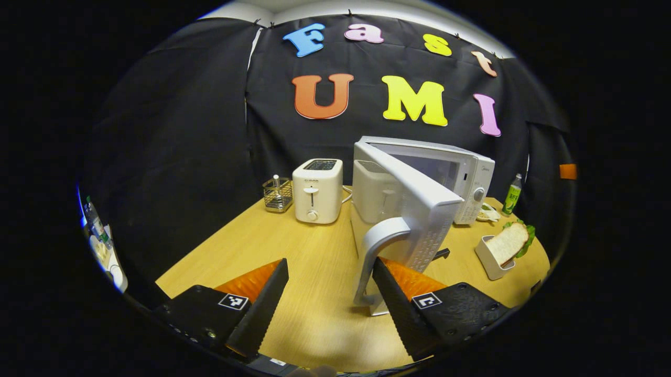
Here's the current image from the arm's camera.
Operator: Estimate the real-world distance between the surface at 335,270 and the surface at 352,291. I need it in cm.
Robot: 6.3 cm.
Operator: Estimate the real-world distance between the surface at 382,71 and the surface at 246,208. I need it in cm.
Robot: 107.5 cm.
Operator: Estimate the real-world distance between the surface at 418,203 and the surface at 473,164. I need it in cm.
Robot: 39.0 cm.
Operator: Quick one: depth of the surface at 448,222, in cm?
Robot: 10.3 cm.
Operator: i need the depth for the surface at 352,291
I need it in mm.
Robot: 245 mm.
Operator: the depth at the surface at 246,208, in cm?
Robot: 81.0 cm.
